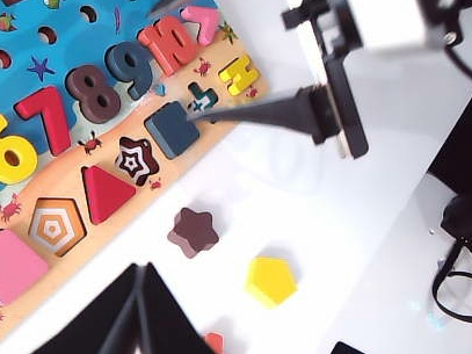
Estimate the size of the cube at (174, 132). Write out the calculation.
True size: about 3.6 cm
Endpoints: (159, 110), (186, 149)
Size in pixels = sqrt((186 - 159)^2 + (149 - 110)^2) = 47 px
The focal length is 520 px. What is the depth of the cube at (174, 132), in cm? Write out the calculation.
Depth = focal length * true size / size in pixels = 520 * 3.6 / 47 = 39.8 cm
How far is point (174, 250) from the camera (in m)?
0.380
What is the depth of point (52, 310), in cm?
32.4
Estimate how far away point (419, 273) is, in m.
0.526
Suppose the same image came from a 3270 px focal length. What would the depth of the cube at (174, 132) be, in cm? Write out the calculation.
Depth = focal length * true size / size in pixels = 3270 * 3.6 / 47 = 250.5 cm
